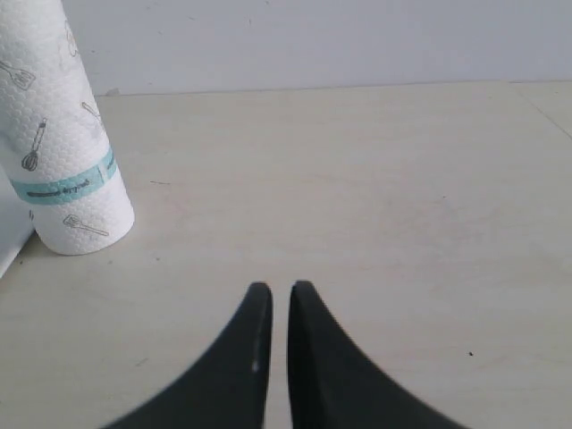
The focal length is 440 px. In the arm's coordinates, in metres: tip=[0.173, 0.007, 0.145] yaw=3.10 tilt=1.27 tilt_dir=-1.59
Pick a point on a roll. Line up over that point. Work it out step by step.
Roll: at (58, 161)
Spot straight below the gripper: below the picture
Error right in the picture ~ -0.171 m
Error up in the picture ~ 0.204 m
Picture right, in the arm's axes = (cos(yaw), sin(yaw)) = (cos(3.10), sin(3.10)) = (-0.999, 0.042)
Picture up, in the arm's axes = (-sin(yaw), cos(yaw)) = (-0.042, -0.999)
Move = error right * picture right + error up * picture up = -0.171 * (-0.999, 0.042) + 0.204 * (-0.042, -0.999) = (0.162, -0.211) m
Target = tip + move = (0.173, 0.007) + (0.162, -0.211) = (0.335, -0.204) m
Distance to move = sqrt(0.162**2 + (-0.211)**2) = 0.266 m
Lined up before moving (within 0.02 m)? 0.266 >= 0.02, so no
